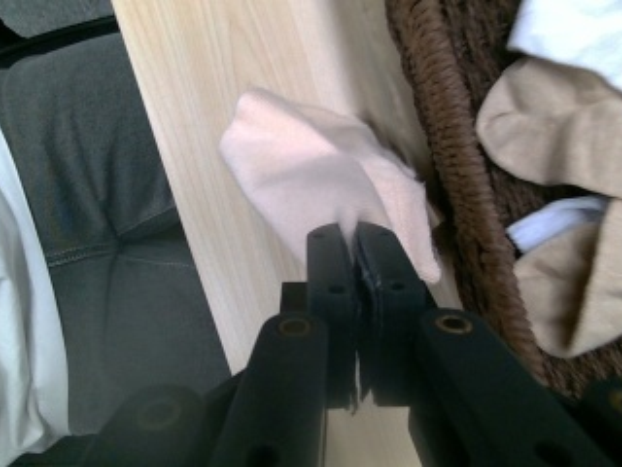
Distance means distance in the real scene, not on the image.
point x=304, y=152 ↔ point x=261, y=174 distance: 0.018 m
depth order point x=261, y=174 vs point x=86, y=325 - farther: Point x=86, y=325
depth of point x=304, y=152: 0.146 m
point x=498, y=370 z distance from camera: 0.060 m
